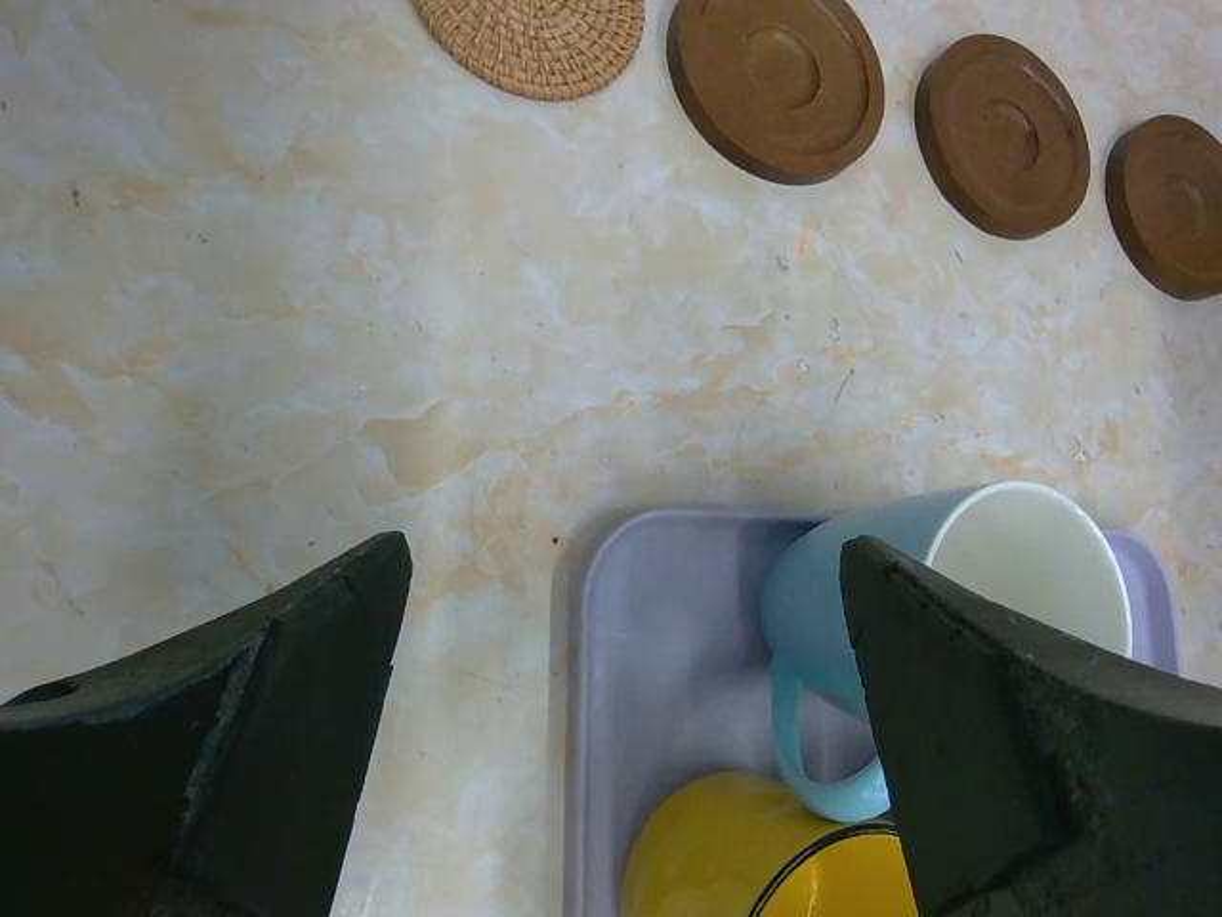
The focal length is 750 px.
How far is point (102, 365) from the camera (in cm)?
23.2
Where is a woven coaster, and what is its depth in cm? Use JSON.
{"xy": [541, 48], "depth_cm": 29.9}
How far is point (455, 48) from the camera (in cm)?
28.7
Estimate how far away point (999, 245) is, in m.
0.38
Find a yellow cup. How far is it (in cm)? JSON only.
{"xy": [732, 849], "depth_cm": 21.2}
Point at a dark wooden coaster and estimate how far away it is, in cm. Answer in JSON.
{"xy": [1165, 167], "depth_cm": 42.3}
